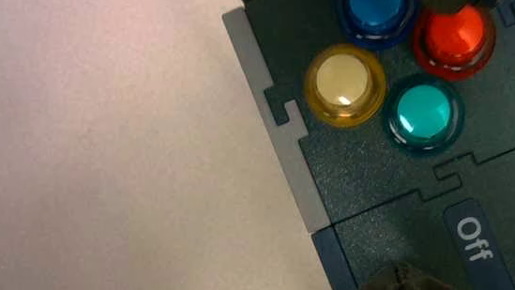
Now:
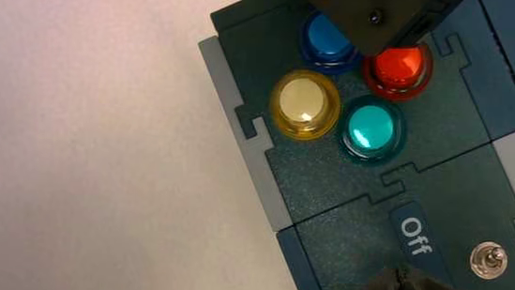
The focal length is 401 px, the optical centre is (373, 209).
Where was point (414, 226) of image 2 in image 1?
[472, 227]
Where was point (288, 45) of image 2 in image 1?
[325, 16]
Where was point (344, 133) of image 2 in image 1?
[391, 119]
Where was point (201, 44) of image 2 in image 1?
[225, 17]
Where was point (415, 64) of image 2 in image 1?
[473, 36]
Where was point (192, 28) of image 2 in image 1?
[215, 5]
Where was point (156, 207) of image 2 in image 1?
[176, 202]
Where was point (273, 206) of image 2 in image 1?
[308, 203]
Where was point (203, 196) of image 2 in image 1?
[226, 190]
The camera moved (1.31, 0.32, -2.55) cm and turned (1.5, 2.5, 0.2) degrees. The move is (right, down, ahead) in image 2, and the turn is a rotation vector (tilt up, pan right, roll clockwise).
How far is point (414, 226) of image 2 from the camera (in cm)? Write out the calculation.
In image 1: (472, 227)
Lens distortion: small
With the camera's turn undone = (472, 227) rotated by (-1.5, -2.5, -0.2) degrees = (454, 237)
Shift in x = 454 - 414 = 40 px
Pixels from centre = 454 - 373 = 81 px
Depth = (focal length · move right - pixels from centre · move ahead) / shift = (401 · 1.31 - 81 · (-2.55)) / 40 = (525.31 - (-206.55)) / 40 = 731.86 / 40 = 18.3 cm
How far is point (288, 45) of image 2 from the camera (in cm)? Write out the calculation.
In image 1: (325, 16)
Lens distortion: small
With the camera's turn undone = (325, 16) rotated by (-1.5, -2.5, -0.2) degrees = (307, 28)
Shift in x = 307 - 288 = 19 px
Pixels from centre = 307 - 373 = -66 px
Depth = (focal length · move right - pixels from centre · move ahead) / shift = (401 · 1.31 - (-66) · (-2.55)) / 19 = (525.31 - 168.3) / 19 = 357.01 / 19 = 18.8 cm
